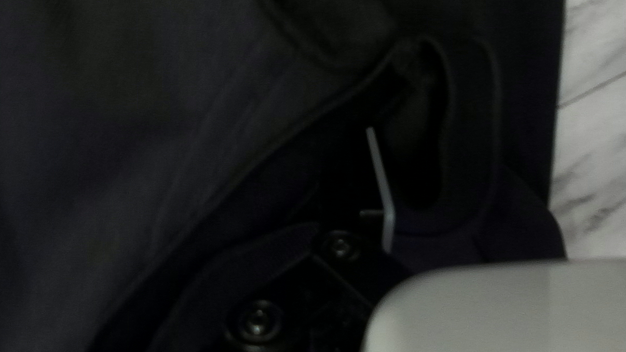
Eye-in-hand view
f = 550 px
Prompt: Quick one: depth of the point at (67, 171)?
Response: 145 mm

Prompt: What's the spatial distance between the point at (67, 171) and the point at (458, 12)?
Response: 125 mm

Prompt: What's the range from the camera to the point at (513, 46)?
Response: 189 mm

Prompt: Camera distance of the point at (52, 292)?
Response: 162 mm

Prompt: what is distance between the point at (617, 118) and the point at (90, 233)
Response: 224 mm

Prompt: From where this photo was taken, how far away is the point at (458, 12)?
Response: 171 mm

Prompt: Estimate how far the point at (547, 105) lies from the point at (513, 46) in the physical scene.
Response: 36 mm

